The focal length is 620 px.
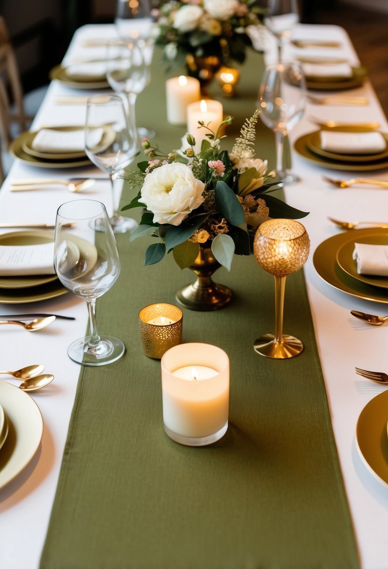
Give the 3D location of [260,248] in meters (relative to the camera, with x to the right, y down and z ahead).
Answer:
(0.10, -0.05, 0.91)

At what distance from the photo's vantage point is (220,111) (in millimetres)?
1560

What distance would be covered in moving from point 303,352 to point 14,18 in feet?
13.7

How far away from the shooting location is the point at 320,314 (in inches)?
43.8

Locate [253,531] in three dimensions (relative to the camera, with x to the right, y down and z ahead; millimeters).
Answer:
(68, 279, 698)

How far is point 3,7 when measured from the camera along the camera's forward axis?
4.24 metres

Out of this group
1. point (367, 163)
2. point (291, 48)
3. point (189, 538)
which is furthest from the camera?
point (291, 48)

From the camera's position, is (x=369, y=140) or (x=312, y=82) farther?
(x=312, y=82)

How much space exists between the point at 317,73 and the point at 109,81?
806 millimetres

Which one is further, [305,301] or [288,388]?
[305,301]

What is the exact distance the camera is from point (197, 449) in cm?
82

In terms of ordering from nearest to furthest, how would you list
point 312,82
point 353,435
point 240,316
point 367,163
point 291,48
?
1. point 353,435
2. point 240,316
3. point 367,163
4. point 312,82
5. point 291,48

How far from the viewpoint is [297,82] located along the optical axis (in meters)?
1.60

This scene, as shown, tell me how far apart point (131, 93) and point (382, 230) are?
102 cm

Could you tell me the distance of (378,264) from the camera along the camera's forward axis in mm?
1131

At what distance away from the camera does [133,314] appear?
3.66 ft

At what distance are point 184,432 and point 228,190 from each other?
368 mm

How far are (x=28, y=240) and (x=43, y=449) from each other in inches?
22.4

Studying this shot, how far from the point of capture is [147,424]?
2.82ft

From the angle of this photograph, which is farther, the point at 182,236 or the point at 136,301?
the point at 136,301

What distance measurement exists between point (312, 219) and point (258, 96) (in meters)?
0.91

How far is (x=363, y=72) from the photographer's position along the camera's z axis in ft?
7.57

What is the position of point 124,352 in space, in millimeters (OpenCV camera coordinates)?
(-114, 111, 1013)
